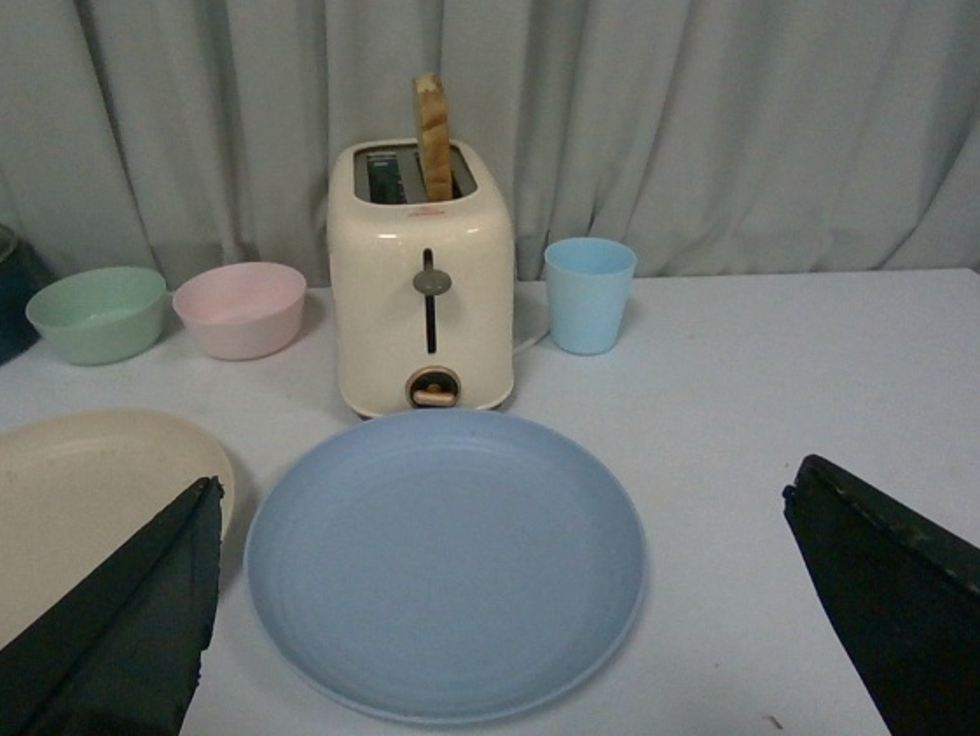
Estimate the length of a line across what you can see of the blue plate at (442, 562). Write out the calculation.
Physical size ≈ 22.0 cm
Edges: (247, 568), (645, 568)
Size in pixels = 645 − 247 = 398 px
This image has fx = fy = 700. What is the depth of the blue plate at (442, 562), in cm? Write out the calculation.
Distance = focal length × physical size / size in pixels = 700 × 22.0 / 398 = 38.7 cm
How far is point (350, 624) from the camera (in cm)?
37.2
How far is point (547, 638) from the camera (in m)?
0.361
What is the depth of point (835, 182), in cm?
65.7
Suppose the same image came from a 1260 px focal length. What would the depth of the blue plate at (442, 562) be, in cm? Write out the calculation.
Distance = focal length × physical size / size in pixels = 1260 × 22.0 / 398 = 69.6 cm
